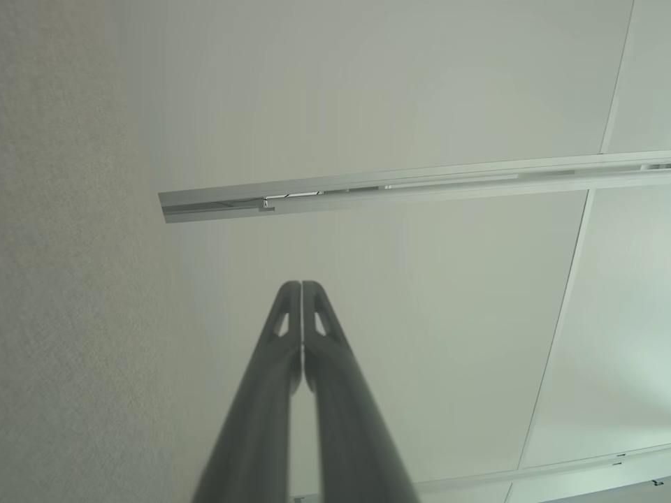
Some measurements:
**Question:** Please determine how far apart the surface at (27, 321) and the surface at (29, 221) are. (Unit: cm) Number only.
**Answer:** 5.7

**Question:** camera to the surface at (93, 392) distance pls
(Unit: cm) Number only.
**Answer:** 21.6

**Question:** Tell me the distance between the camera and the surface at (649, 381). (Unit: cm) Number only.
**Answer:** 109.6

**Question:** Estimate how far from the lens the surface at (29, 221) is. (Unit: cm) Number only.
**Answer:** 17.9

**Question:** Depth estimate for the surface at (27, 321), please. (Unit: cm) Number only.
**Answer:** 17.1

**Question:** How much distance separates the camera from the surface at (443, 79)? (Unit: cm) Number only.
**Answer:** 72.4

**Question:** How much is the distance from the surface at (649, 381) to the surface at (443, 79)? (Unit: cm) Number only.
**Answer:** 115.2

**Question:** Depth reading at the surface at (486, 479)? (Unit: cm) Number only.
**Answer:** 119.4

